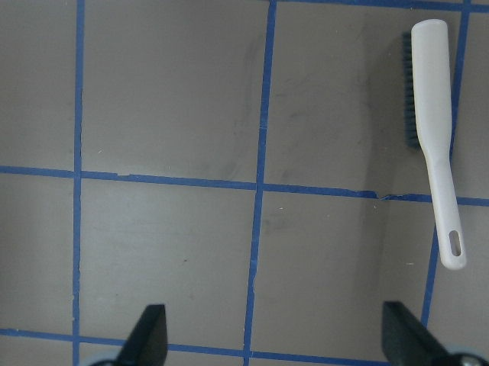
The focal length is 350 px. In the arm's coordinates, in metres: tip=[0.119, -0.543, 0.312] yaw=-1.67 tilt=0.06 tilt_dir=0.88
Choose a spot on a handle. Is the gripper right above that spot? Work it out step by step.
Handle: at (447, 217)
Going straight down, the gripper lands at: (267, 211)
Offset right in the picture ≈ 0.196 m
Offset up in the picture ≈ 0.003 m
Picture right, in the arm's axes = (cos(yaw), sin(yaw)) = (cos(-1.67), sin(-1.67)) = (-0.099, -0.995)
Picture up, in the arm's axes = (-sin(yaw), cos(yaw)) = (0.995, -0.099)
Move = offset right * picture right + offset up * picture up = 0.196 * (-0.099, -0.995) + 0.003 * (0.995, -0.099) = (-0.016, -0.195) m
New position = tip + move = (0.119, -0.543) + (-0.016, -0.195) = (0.103, -0.738) m
Distance to move = sqrt((-0.016)^2 + (-0.195)^2) = 0.196 m
Lined up (within 0.02 m)? 0.196 >= 0.02, so no
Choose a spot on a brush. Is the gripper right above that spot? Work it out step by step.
Brush: at (425, 46)
Going straight down, the gripper lands at: (267, 211)
Offset right in the picture ≈ 0.176 m
Offset up in the picture ≈ 0.193 m
Picture right, in the arm's axes = (cos(yaw), sin(yaw)) = (cos(-1.67), sin(-1.67)) = (-0.099, -0.995)
Picture up, in the arm's axes = (-sin(yaw), cos(yaw)) = (0.995, -0.099)
Move = offset right * picture right + offset up * picture up = 0.176 * (-0.099, -0.995) + 0.193 * (0.995, -0.099) = (0.175, -0.194) m
New position = tip + move = (0.119, -0.543) + (0.175, -0.194) = (0.294, -0.737) m
Distance to move = sqrt(0.175^2 + (-0.194)^2) = 0.261 m
Lined up (within 0.02 m)? 0.261 >= 0.02, so no
